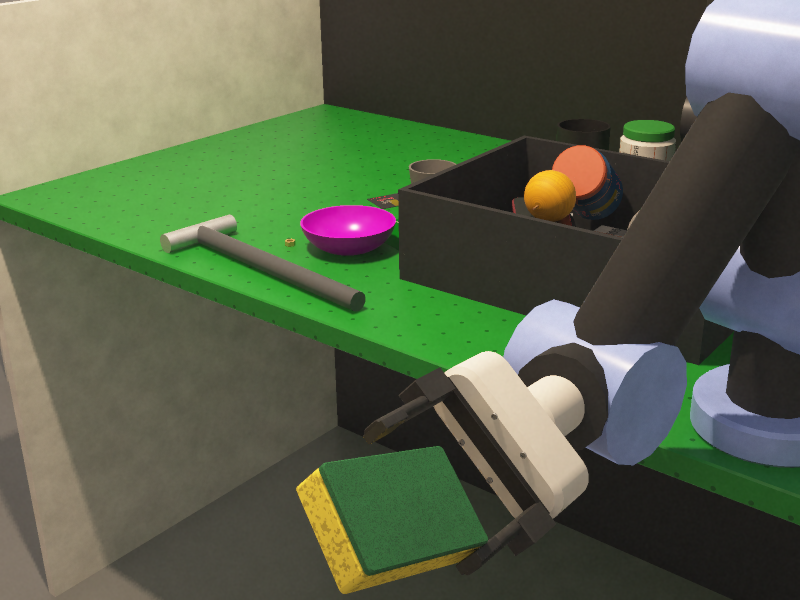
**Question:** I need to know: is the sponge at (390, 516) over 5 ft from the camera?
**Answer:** No.

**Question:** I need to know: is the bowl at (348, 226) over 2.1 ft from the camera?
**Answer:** Yes.

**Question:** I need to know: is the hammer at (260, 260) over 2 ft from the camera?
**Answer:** Yes.

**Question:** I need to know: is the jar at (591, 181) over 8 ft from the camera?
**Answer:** No.

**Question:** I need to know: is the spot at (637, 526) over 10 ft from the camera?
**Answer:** No.

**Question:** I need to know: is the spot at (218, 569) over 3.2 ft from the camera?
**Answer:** Yes.

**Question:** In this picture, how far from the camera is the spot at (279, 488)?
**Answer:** 7.4 ft.

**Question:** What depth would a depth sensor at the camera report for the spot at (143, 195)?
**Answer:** 5.4 ft.

